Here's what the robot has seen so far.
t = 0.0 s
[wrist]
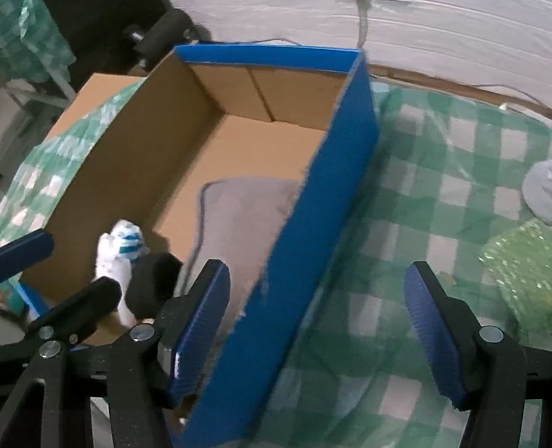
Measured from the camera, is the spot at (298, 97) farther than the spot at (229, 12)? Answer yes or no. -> No.
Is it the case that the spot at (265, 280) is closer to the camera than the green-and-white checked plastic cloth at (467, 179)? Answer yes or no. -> Yes.
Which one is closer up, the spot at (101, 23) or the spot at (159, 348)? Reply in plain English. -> Comparing the spot at (101, 23) with the spot at (159, 348), the nearer to the camera is the spot at (159, 348).
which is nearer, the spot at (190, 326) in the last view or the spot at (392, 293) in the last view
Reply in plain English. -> Between the spot at (190, 326) in the last view and the spot at (392, 293) in the last view, the one closer to the camera is the spot at (190, 326) in the last view.
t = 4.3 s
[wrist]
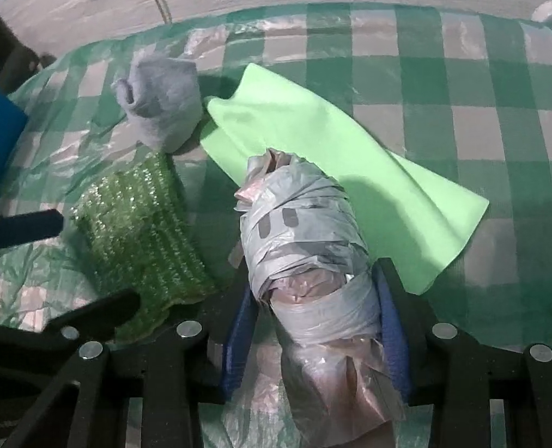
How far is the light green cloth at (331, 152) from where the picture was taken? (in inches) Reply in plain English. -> The light green cloth at (331, 152) sits 6.7 in from the camera.
